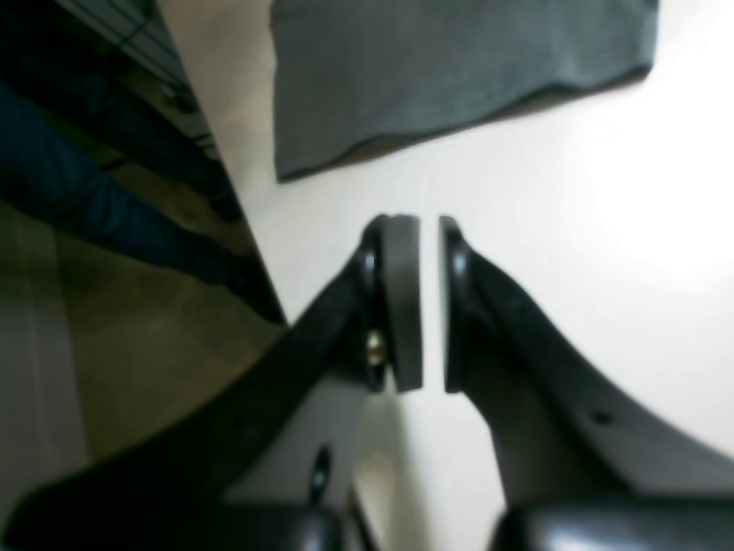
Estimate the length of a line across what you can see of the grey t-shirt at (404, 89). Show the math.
True span ~ 15.7 cm
Edges: (276, 89), (595, 89)
Span in the image = 595 - 276 = 319 px
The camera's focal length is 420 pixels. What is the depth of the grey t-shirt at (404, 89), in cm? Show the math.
Distance = focal length * true span / span in the image = 420 * 15.7 / 319 = 20.7 cm
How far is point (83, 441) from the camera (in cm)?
131.2
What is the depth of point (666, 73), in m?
0.17
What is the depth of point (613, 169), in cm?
16.3
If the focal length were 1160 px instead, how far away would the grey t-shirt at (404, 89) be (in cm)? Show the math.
Distance = focal length * true span / span in the image = 1160 * 15.7 / 319 = 57.1 cm
